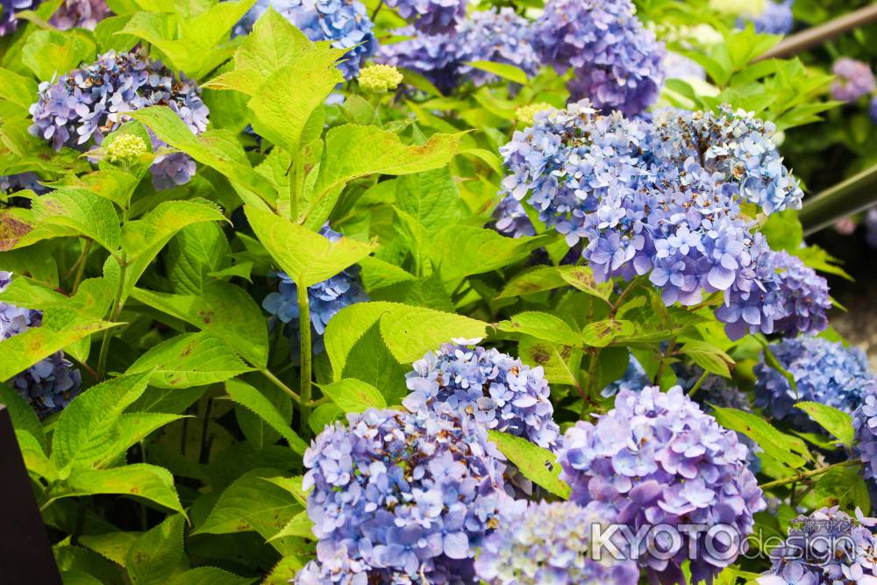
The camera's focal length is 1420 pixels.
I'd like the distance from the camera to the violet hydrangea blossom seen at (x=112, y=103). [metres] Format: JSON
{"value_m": 1.226}
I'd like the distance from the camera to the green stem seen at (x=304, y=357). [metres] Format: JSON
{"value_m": 1.131}
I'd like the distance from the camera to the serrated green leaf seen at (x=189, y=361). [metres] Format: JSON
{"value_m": 1.088}
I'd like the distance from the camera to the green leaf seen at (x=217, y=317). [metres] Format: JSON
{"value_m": 1.167}
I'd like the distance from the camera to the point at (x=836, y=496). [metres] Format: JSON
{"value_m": 1.237}
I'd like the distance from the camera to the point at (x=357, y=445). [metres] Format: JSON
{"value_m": 0.956}
